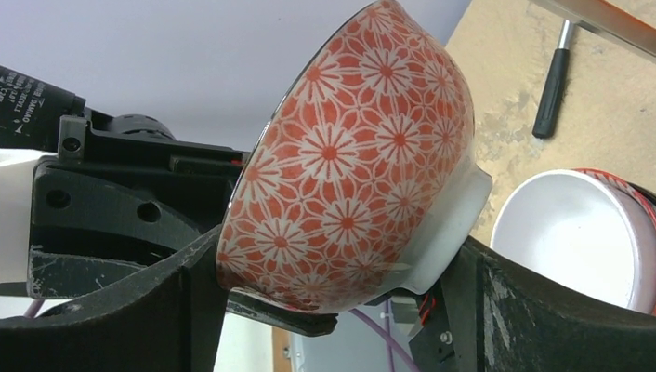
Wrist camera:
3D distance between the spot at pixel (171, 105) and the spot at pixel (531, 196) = 52.6cm
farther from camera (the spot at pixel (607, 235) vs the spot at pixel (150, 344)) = the spot at pixel (607, 235)
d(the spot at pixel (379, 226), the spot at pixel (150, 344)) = 5.5cm
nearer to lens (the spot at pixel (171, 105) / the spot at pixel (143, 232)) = the spot at pixel (143, 232)
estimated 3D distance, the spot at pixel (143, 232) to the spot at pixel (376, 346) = 49.4cm
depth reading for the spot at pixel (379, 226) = 9.8cm
